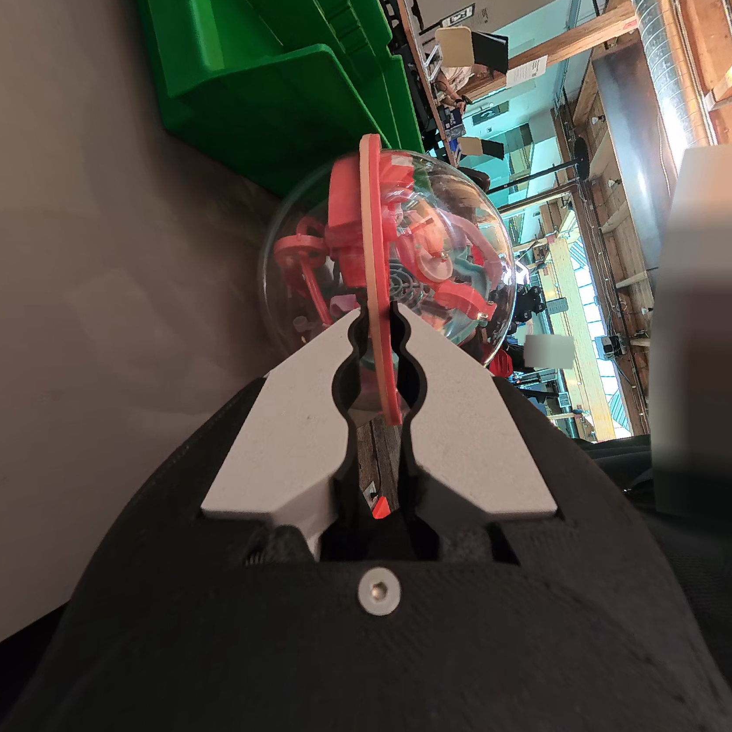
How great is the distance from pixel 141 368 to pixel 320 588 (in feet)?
0.46

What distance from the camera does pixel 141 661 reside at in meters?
0.05

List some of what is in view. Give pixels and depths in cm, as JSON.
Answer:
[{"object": "maze ball", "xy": [386, 253], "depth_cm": 14.5}]

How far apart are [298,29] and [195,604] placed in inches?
17.93

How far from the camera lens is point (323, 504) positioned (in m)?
0.07

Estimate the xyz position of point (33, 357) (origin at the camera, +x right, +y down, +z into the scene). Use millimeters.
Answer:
(-110, -4, 123)

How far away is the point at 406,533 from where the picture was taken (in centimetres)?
29.0

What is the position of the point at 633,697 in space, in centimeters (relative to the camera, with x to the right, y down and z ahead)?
(3.1, 3.8, 4.1)

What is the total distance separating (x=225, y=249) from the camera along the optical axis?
21.5 centimetres

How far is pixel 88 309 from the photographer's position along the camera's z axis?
0.14m

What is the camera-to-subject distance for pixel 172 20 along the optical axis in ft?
0.51

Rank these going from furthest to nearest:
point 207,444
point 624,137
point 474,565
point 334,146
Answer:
1. point 624,137
2. point 334,146
3. point 207,444
4. point 474,565

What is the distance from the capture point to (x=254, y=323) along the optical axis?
22.6cm

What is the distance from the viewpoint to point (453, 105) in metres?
2.91

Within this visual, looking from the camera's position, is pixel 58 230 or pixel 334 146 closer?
pixel 58 230

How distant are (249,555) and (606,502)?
0.06 m

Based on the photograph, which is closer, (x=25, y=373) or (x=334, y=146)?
(x=25, y=373)

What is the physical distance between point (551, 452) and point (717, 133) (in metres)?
5.09
